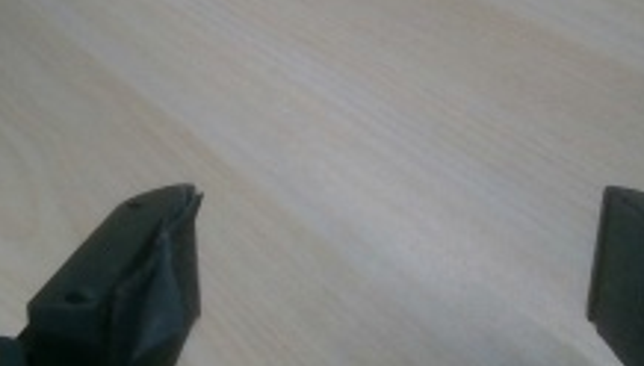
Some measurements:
viewer distance to the spot at pixel 583,332: 13.0 centimetres
closer to viewer the spot at pixel 137,51 vs the spot at pixel 630,317: the spot at pixel 630,317
the spot at pixel 583,332 / the spot at pixel 28,72 distance: 17.9 centimetres
the spot at pixel 282,33 vs the spot at pixel 420,131 nearer: the spot at pixel 420,131
